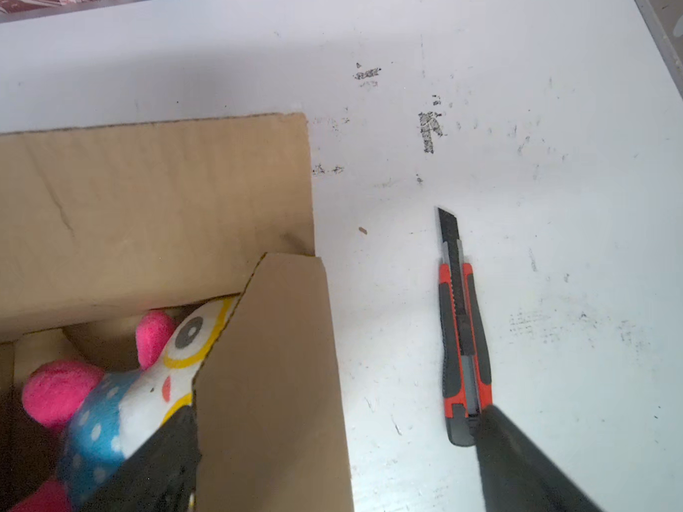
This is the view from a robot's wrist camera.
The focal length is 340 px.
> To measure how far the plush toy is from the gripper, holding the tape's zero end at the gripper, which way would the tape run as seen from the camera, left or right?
Left
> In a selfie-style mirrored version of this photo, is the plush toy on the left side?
No
